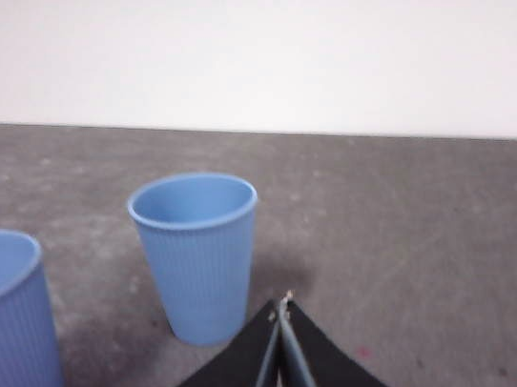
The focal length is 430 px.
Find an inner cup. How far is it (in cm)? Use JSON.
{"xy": [193, 200], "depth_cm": 32.1}
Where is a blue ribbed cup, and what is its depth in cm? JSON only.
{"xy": [199, 295], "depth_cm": 28.2}
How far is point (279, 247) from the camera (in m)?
0.43
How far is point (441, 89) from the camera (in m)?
0.69
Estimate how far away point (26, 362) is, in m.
0.22
